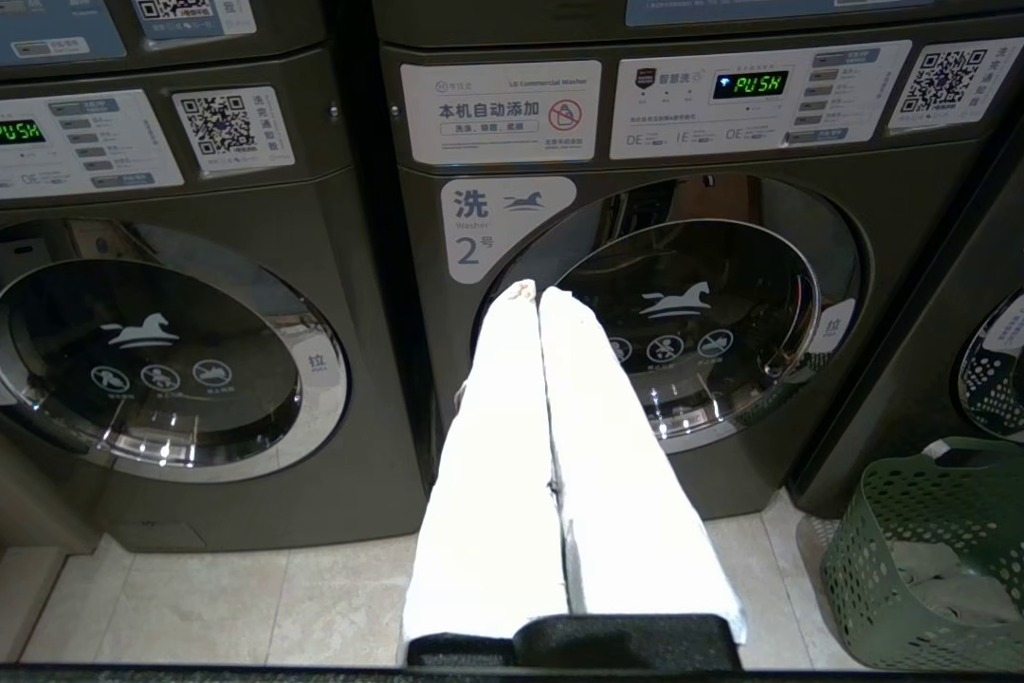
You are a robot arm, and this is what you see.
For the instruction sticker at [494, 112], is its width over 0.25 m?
No
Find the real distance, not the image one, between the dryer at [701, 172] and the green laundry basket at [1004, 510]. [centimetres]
It's about 95.5 cm.
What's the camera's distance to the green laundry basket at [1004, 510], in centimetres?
I'd say 112.0 cm.
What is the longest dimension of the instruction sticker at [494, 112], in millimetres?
Around 193 mm, longest side.
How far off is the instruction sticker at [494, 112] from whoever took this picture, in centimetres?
It's about 63.3 cm away.
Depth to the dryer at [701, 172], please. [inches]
Around 27.2 in.
